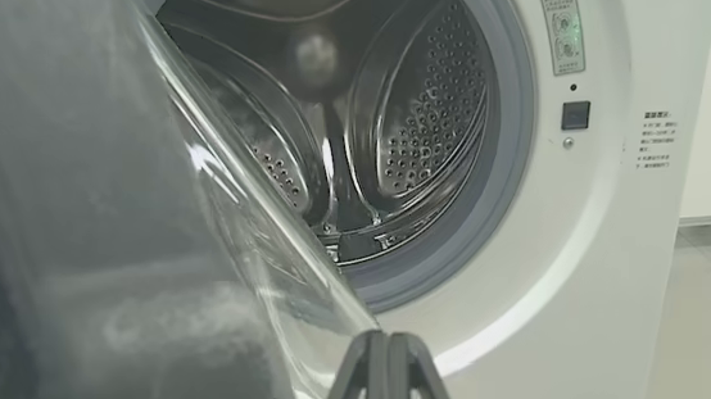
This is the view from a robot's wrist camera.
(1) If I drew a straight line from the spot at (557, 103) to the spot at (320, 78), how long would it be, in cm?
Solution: Around 35.8cm.
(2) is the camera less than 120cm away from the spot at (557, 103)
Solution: Yes.
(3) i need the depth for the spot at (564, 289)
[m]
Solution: 0.543m, roughly.
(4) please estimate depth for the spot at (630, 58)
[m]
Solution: Depth: 0.479m.
